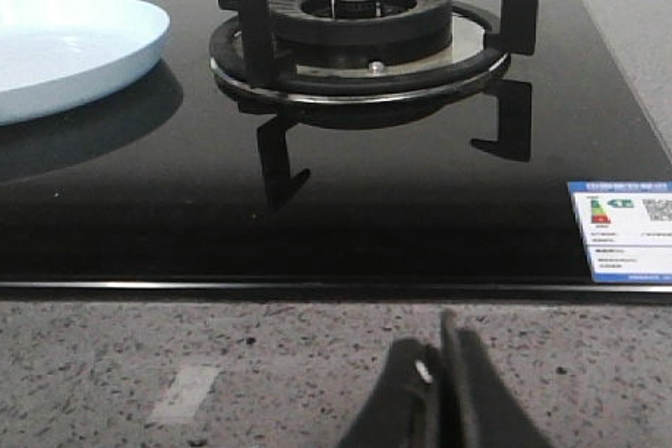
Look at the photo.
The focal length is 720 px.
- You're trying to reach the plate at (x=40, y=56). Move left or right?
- For the plate at (x=40, y=56), it's left.
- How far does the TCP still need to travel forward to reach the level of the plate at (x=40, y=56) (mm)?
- 324 mm forward.
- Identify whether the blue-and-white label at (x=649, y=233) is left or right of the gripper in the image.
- That's right.
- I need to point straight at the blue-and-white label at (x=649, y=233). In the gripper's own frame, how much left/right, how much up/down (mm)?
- Move the gripper 75 mm right and 31 mm down.
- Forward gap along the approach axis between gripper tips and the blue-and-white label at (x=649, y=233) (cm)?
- Approximately 14 cm.
